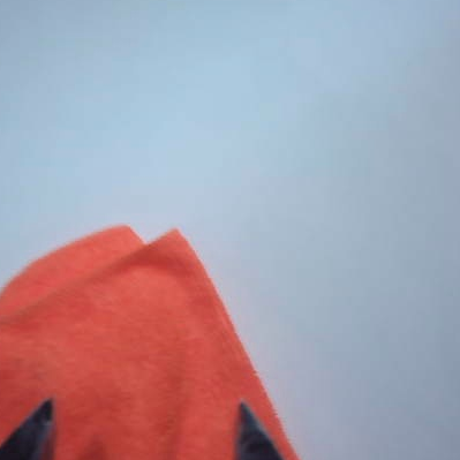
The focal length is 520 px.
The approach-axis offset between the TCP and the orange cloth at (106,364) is 84mm.
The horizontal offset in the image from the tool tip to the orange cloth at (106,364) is 26mm left.
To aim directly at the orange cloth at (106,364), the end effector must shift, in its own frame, down.
